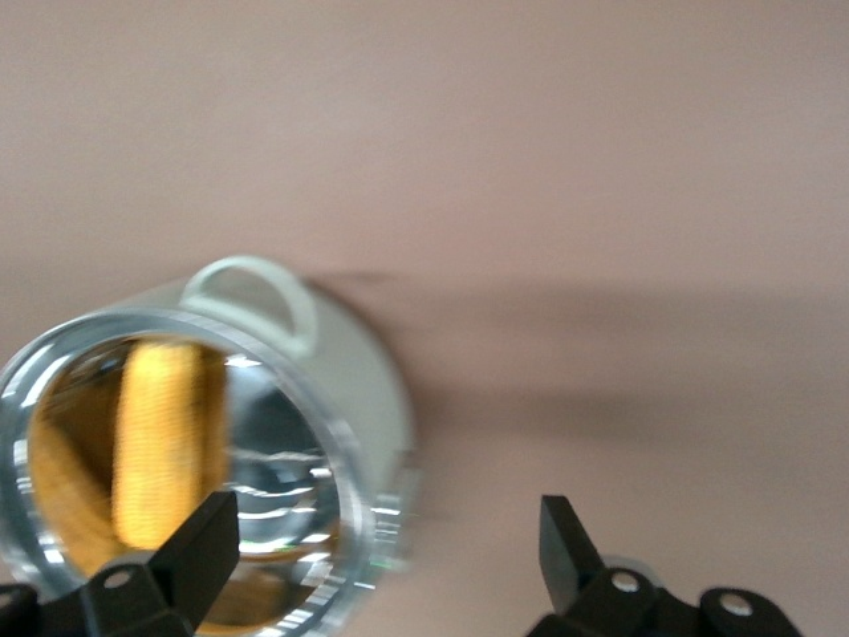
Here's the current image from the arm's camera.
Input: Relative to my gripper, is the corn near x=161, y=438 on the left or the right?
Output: The lateral correction needed for the corn near x=161, y=438 is to the left.
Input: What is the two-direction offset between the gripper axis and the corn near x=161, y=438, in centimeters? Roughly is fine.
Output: Aligning the claw with the corn near x=161, y=438 in the end effector's frame takes 16 cm left and 3 cm down.
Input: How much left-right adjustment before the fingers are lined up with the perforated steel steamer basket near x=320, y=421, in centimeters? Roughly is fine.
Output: Compared with the fingertips, the perforated steel steamer basket near x=320, y=421 sits off to the side by 5 cm left.
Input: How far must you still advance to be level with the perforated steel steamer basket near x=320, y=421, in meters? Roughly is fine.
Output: Looking down the gripper's axis, the fingertips are behind the perforated steel steamer basket near x=320, y=421 by 0.11 m.
